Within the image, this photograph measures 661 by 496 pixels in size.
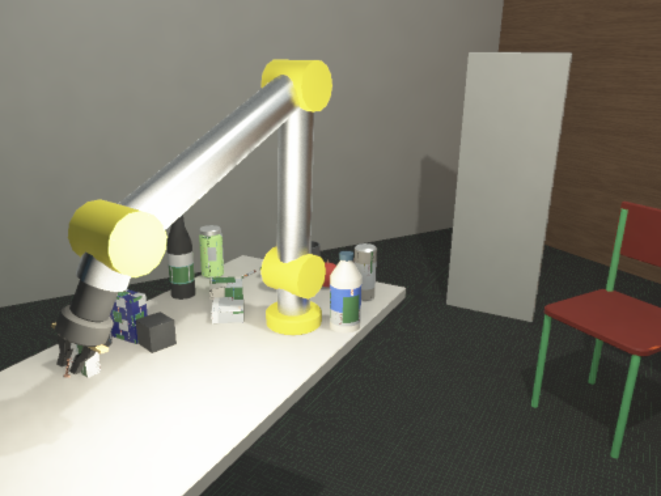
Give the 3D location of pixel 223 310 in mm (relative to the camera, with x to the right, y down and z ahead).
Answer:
(-239, 140, 1282)

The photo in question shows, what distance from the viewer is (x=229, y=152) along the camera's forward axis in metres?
0.960

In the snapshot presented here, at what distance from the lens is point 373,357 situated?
2.841 m

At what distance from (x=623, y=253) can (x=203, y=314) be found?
1876 mm

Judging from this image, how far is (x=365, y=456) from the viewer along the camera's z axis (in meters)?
2.137

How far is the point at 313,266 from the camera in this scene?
1.220 metres

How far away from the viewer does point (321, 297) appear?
1.431 metres

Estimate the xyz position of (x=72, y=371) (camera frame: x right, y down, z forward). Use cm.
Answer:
(-38.4, 18.3, 85.4)

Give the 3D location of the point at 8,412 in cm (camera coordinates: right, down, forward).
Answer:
(-53.9, 27.6, 95.6)

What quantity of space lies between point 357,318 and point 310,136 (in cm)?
40.0

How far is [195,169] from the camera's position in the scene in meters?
0.908

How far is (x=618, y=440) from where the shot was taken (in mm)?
2119

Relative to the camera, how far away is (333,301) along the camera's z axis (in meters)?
1.242

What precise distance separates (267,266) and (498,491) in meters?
1.299

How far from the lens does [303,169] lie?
3.797 feet

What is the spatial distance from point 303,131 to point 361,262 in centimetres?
37.9

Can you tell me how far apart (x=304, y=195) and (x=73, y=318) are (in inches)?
20.31

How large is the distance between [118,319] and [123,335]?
3.5 cm
